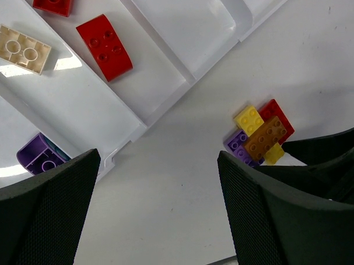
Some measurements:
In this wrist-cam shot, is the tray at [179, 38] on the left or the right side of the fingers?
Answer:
Should be right.
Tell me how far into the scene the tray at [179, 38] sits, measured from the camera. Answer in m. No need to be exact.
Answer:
Maybe 0.28 m.
